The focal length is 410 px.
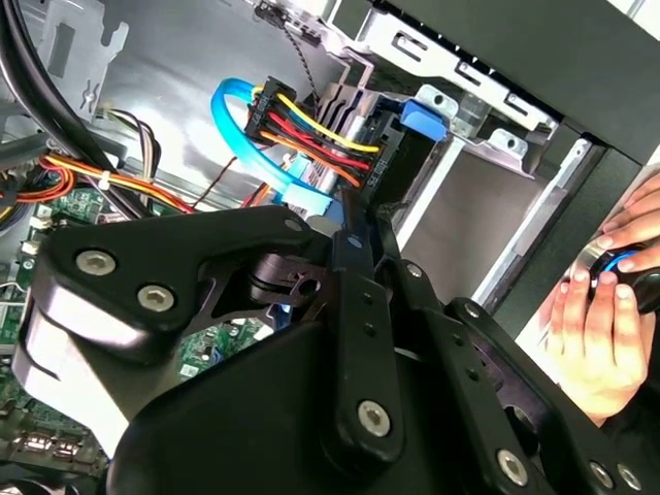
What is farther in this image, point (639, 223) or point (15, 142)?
point (639, 223)

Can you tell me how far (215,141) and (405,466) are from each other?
278 millimetres

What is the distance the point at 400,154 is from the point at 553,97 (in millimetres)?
57

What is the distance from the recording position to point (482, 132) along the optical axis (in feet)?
0.535

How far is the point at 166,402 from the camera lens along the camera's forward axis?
0.060 m

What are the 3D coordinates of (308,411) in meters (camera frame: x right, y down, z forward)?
(-0.003, 0.028, 0.068)

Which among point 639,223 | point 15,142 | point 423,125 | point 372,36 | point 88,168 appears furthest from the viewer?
point 639,223

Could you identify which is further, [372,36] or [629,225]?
[629,225]

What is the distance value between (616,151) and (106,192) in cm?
23.6

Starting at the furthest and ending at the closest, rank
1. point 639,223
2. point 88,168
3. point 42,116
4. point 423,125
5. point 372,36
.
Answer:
point 639,223
point 88,168
point 42,116
point 423,125
point 372,36

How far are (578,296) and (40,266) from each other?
0.415 m

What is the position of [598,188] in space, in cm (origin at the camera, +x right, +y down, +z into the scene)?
(10.5, -2.2, 15.7)

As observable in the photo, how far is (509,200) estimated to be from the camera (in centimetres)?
20.7

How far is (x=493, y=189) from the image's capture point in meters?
0.226

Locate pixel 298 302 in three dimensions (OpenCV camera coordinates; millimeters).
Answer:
(-8, 16, 114)

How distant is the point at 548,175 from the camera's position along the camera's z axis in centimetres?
15.7

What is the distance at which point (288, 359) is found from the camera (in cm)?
7.7

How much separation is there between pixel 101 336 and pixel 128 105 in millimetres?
265

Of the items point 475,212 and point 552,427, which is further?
point 475,212

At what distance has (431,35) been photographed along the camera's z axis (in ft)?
0.438

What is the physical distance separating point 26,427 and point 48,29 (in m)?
0.323

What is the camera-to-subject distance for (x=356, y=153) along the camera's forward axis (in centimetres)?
15.7

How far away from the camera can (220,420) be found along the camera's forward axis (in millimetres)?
60
